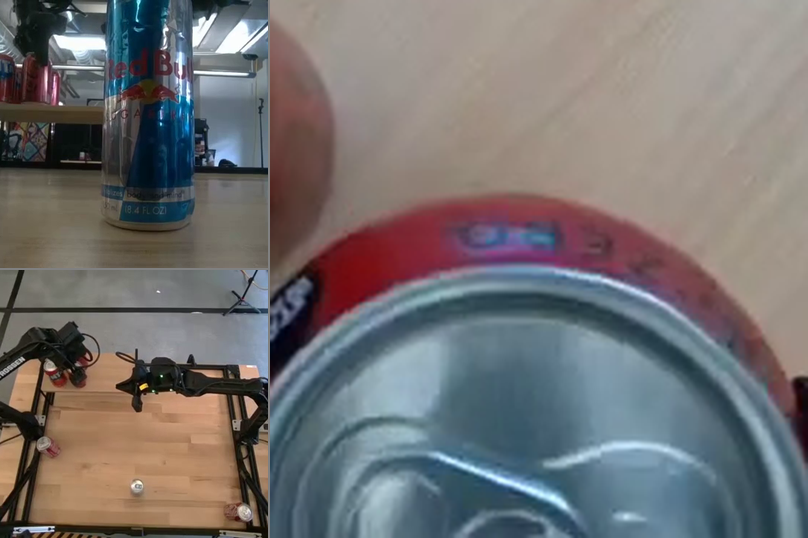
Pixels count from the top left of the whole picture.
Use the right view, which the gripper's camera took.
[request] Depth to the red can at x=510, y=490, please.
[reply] Somewhere near 86 mm.
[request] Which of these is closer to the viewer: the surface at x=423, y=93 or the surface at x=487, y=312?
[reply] The surface at x=487, y=312, by the look of it.
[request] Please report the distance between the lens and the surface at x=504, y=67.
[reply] It's roughly 202 mm from the lens.
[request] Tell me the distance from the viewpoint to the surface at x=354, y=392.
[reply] Close to 85 mm.
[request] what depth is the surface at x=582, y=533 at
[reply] About 87 mm.
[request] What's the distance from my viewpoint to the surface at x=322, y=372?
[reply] Looks like 84 mm.
